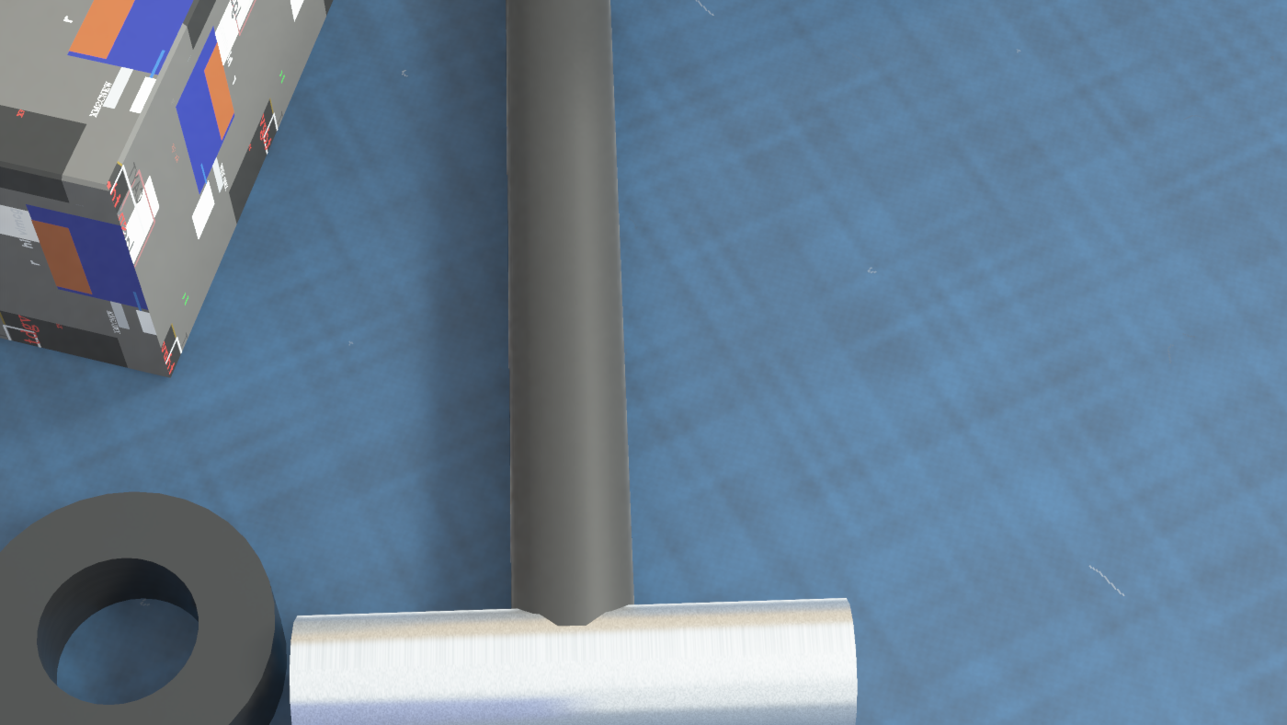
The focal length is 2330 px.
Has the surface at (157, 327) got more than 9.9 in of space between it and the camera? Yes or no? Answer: Yes
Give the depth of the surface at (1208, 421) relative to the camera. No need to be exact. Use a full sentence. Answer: From the lens, the surface at (1208, 421) is about 20 in away.
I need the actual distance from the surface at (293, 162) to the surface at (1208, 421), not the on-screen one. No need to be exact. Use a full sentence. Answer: The vector from the surface at (293, 162) to the surface at (1208, 421) has a length of 9 in.
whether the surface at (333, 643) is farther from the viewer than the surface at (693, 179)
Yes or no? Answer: No
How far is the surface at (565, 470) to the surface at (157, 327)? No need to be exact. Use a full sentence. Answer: The estimated distance from the surface at (157, 327) to the surface at (565, 470) is 4 in.
